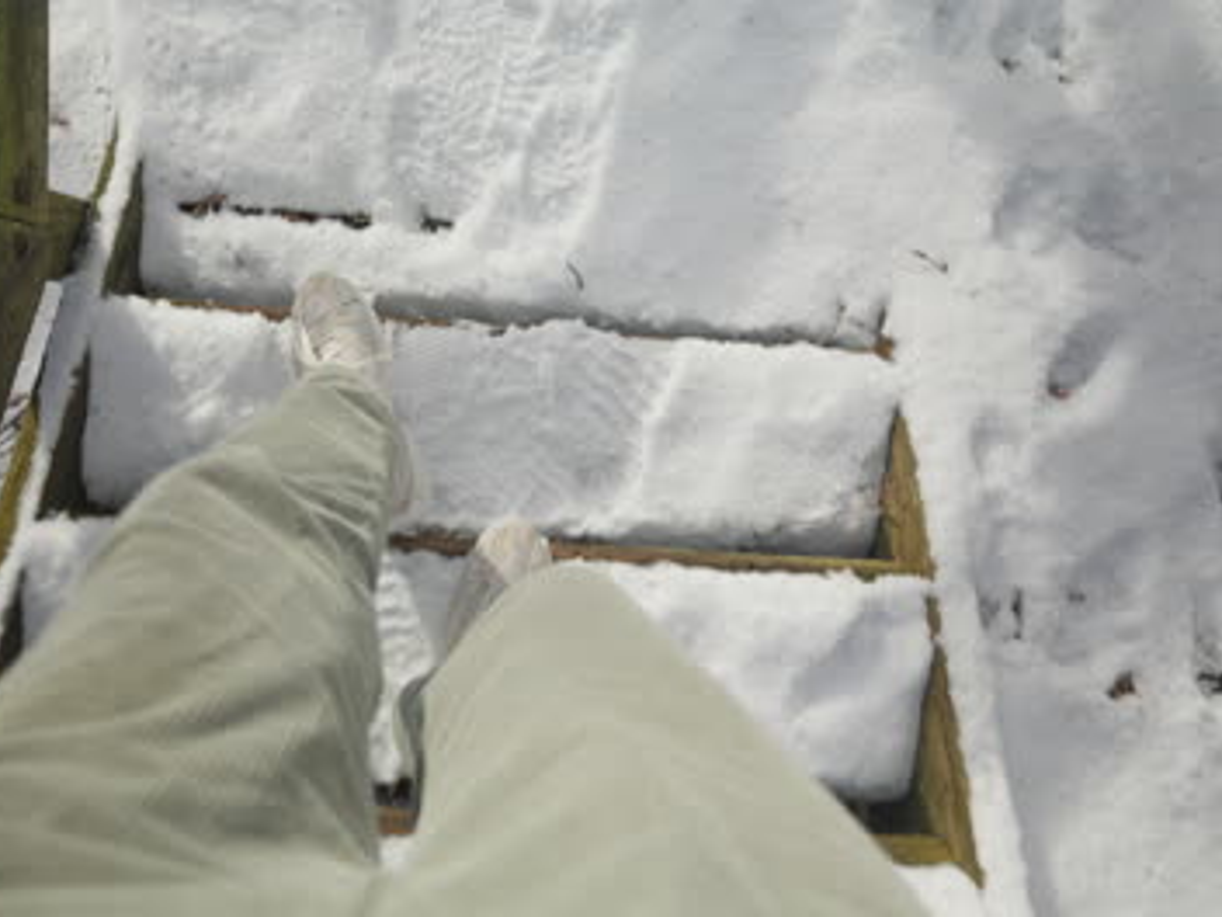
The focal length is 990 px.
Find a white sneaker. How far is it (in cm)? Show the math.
Location: (348, 349)
Edges: (314, 276), (414, 498)
Apparent size = sqrt((414 - 314)^2 + (498 - 276)^2) = 243 px
Physical size ≈ 26.8 cm
Depth = focal length * physical size / apparent size = 990 * 26.8 / 243 = 109.2 cm
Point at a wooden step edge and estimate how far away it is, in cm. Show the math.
Location: (519, 324)
Edges: (151, 296), (893, 352)
Apparent size = sqrt((893 - 151)^2 + (352 - 296)^2) = 744 px
Physical size ≈ 90.6 cm
Depth = focal length * physical size / apparent size = 990 * 90.6 / 744 = 120.6 cm
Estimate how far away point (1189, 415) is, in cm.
115.8
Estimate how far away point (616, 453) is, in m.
1.122
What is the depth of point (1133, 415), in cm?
115.3
